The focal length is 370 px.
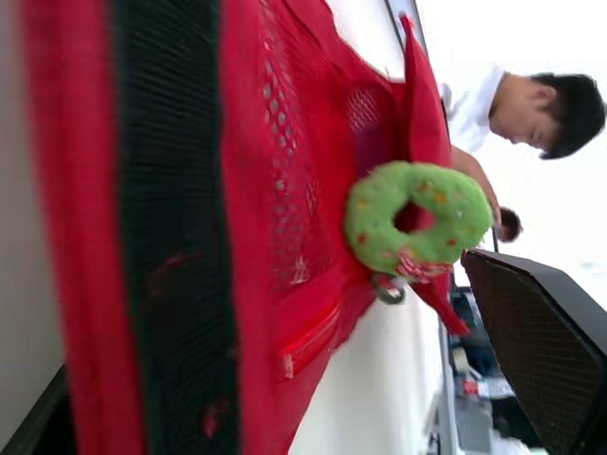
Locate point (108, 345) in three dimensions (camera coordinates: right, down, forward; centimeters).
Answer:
(-3.4, 1.9, 6.3)

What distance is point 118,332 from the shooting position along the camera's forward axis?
0.067 metres

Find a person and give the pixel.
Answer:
[531,105]

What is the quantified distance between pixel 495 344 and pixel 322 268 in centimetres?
7.7

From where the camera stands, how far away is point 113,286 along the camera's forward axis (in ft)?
0.218

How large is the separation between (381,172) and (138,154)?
0.158m

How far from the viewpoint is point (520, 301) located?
0.246 ft

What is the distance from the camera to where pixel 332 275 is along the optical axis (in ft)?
0.544

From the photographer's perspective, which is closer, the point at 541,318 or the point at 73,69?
the point at 73,69

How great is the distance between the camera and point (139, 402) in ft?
0.219

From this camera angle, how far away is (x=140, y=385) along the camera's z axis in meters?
0.067

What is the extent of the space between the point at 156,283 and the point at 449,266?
0.163 metres

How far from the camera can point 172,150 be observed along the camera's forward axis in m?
0.061

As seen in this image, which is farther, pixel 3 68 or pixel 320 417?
pixel 320 417

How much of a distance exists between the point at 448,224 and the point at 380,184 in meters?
0.039

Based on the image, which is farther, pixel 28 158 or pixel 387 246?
pixel 387 246

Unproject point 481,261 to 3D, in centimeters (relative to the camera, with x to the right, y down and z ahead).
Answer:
(4.4, 0.7, 9.3)

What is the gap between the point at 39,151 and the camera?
0.051 metres
